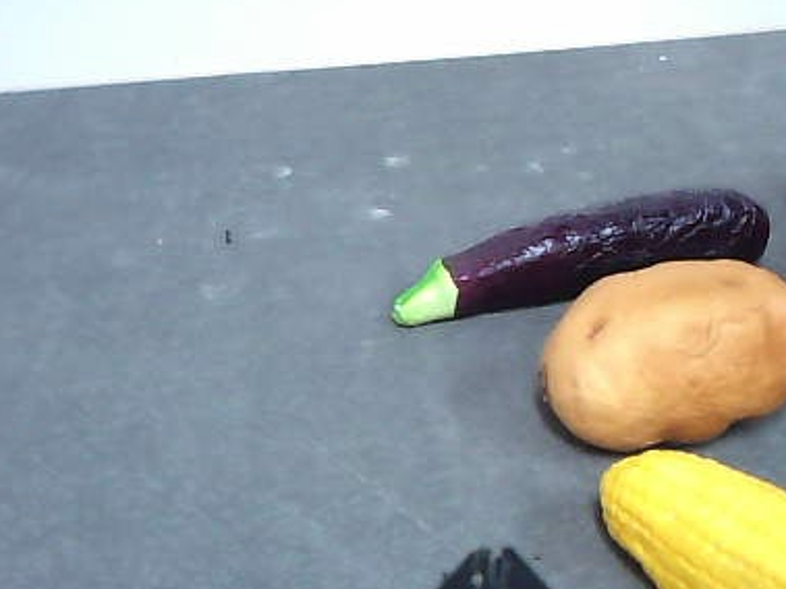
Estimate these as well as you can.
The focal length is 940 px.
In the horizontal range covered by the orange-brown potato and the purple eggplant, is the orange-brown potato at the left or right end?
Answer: right
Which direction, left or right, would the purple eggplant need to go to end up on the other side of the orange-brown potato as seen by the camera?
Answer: right
